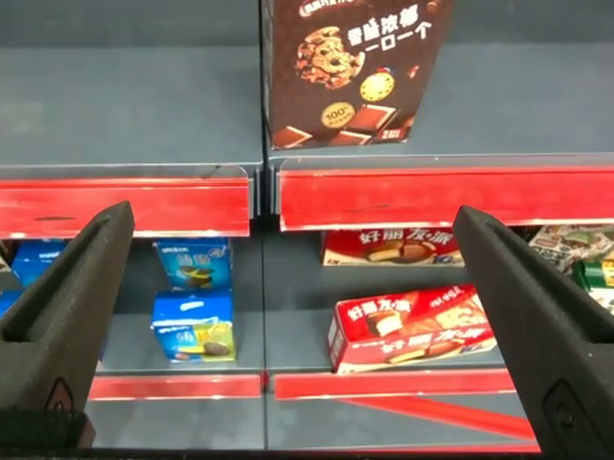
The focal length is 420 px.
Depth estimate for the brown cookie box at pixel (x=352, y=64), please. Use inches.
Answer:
It's 9.0 in away.
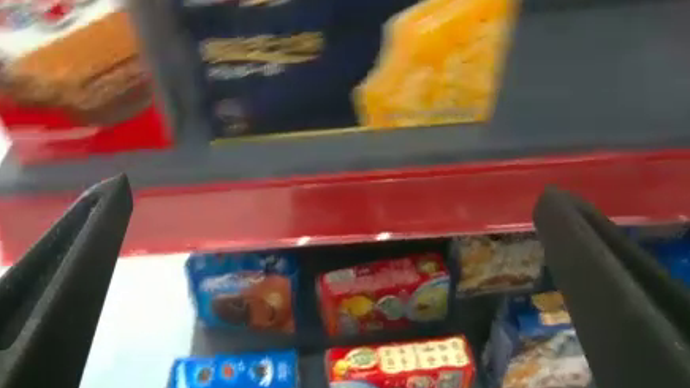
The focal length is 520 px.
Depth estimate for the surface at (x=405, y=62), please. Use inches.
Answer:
It's 10.5 in away.
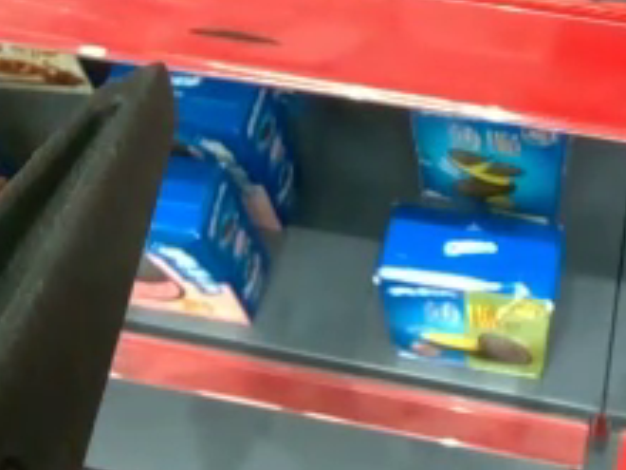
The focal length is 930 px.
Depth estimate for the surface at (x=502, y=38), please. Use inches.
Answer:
It's 9.8 in away.
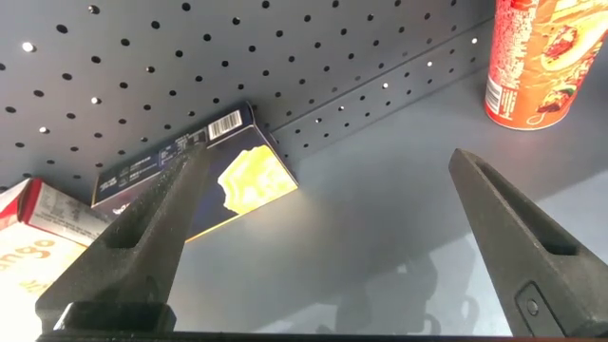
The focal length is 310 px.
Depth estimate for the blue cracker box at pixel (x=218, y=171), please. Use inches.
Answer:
It's 11.2 in away.
